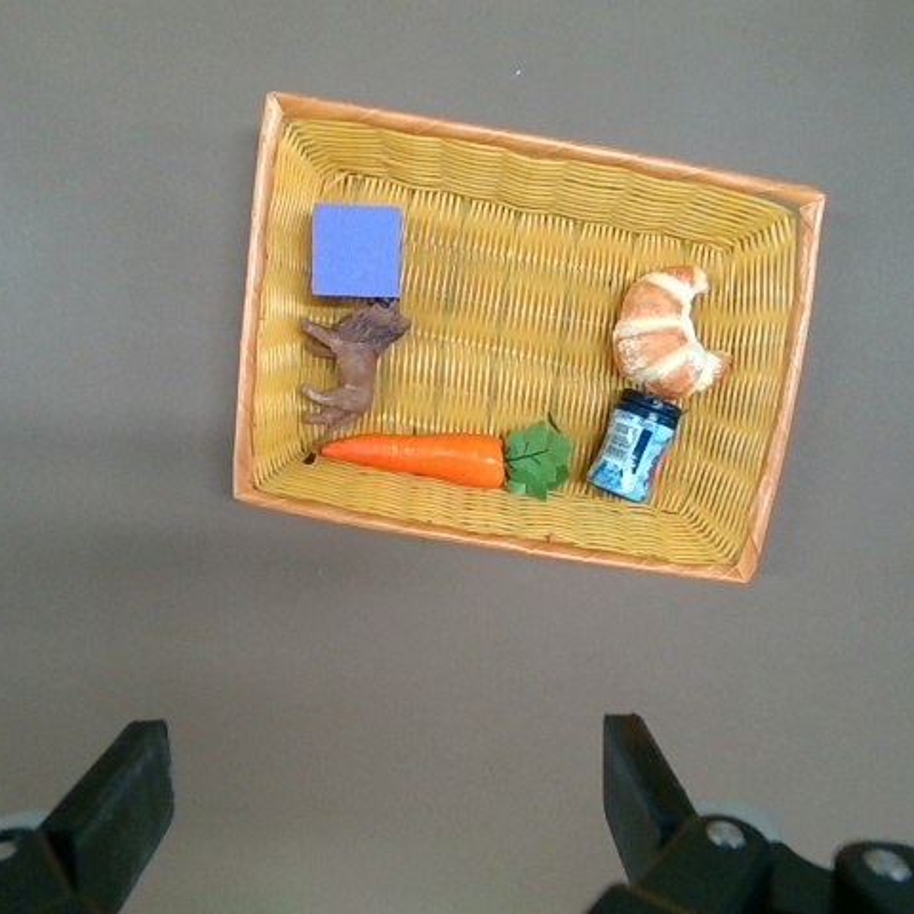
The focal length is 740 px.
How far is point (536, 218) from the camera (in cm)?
56.1
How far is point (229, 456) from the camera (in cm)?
59.0
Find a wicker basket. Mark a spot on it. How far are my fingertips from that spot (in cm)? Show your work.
Where the fingertips would meet: pixel (390, 728), depth: about 16.4 cm
Wicker basket: pixel (530, 229), depth: about 56.3 cm
Ahead = object depth - fingertip depth = 56.3 - 16.4 = 39.9 cm
Right of the fingertips: about 8.1 cm
Down from the fingertips: about -23.6 cm
Total distance = sqrt(ahead^2 + right^2 + down^2) = sqrt(39.9^2 + 8.1^2 + (-23.6)^2) = 47.1 cm
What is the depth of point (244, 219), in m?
0.565
